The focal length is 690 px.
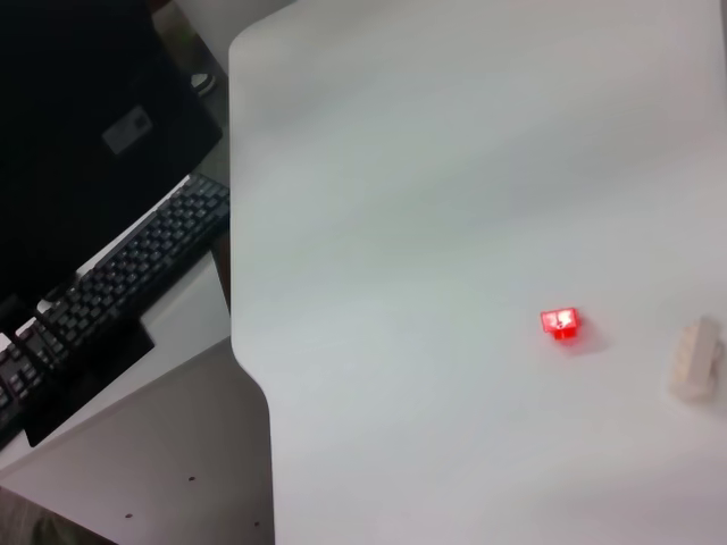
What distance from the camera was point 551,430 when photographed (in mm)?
305

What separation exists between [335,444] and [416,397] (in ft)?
0.155

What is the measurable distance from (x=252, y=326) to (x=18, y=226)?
37.9 centimetres

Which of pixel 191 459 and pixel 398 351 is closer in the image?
pixel 398 351

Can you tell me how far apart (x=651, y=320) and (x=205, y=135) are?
0.589 m

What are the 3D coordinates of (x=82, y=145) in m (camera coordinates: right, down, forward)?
(-0.285, -0.130, 0.686)

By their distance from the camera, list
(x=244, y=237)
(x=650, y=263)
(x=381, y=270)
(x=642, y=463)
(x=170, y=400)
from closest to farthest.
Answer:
(x=642, y=463)
(x=650, y=263)
(x=381, y=270)
(x=244, y=237)
(x=170, y=400)

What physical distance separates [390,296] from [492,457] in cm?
11.6

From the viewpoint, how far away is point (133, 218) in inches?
30.06

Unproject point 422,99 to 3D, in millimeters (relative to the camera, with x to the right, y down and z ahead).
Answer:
(37, -127, 491)

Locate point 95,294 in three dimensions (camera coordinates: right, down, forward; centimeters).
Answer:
(-32.3, 2.1, 81.6)

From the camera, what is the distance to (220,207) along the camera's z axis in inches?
32.12

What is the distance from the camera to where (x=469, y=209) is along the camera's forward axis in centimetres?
40.6

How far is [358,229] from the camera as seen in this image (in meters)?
0.438

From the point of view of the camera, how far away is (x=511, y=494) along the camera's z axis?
0.296m

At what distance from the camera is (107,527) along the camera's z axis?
2.825 feet

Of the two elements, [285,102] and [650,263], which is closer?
[650,263]

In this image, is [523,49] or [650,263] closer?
[650,263]

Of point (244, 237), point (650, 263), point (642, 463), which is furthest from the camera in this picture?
point (244, 237)

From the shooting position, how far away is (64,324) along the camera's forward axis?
0.809 m

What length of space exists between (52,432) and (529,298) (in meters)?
0.596

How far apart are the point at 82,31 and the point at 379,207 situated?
38.0 centimetres

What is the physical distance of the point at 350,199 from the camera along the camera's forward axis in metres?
0.460
